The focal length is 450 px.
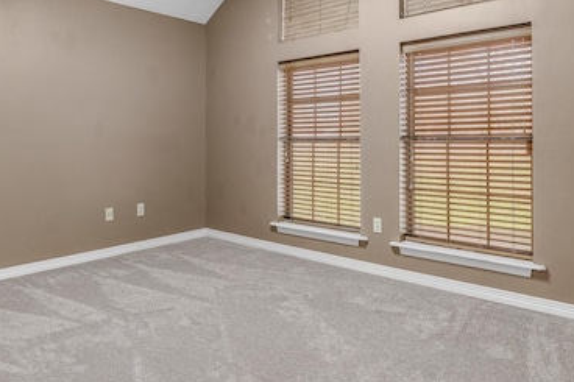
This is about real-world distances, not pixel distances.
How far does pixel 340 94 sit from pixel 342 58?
34cm

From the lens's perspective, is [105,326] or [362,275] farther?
[362,275]

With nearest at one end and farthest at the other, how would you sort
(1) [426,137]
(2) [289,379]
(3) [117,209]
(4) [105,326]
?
1. (2) [289,379]
2. (4) [105,326]
3. (1) [426,137]
4. (3) [117,209]

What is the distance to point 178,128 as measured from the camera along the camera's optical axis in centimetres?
514

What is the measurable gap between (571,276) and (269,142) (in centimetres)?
288

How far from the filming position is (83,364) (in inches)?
96.2

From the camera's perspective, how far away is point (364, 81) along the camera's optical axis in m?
3.92

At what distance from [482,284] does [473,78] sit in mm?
1547

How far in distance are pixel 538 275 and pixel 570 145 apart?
0.91 metres

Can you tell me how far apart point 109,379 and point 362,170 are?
2.58 meters

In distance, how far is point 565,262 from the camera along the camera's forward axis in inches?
120

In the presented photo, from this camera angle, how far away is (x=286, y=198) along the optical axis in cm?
478

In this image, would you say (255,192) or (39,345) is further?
(255,192)

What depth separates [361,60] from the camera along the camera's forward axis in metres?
3.92

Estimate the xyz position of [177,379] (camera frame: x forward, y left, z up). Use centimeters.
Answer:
(229, 54, -91)

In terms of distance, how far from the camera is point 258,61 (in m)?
4.73

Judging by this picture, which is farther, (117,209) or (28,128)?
(117,209)

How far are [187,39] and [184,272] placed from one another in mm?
2703

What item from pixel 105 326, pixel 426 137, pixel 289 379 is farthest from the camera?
pixel 426 137

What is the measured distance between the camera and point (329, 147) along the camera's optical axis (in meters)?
4.34

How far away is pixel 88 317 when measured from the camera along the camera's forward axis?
307 centimetres

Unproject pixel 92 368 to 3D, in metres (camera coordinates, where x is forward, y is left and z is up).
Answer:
(2.39, 0.99, -0.90)

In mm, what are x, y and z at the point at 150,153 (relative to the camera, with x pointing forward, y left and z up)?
(4901, 1500, 426)
